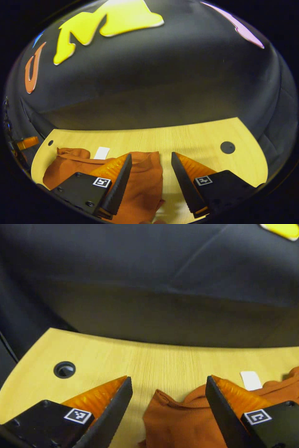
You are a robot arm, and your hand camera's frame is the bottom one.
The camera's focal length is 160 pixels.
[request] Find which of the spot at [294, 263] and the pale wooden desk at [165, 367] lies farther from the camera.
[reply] pale wooden desk at [165, 367]
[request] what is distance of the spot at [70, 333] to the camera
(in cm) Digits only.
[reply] 43.3
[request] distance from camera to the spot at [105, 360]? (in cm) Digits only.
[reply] 37.1
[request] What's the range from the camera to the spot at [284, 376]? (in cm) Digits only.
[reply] 29.4
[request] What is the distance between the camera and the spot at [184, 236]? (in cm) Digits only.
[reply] 18.6
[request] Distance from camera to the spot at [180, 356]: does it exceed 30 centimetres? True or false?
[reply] True
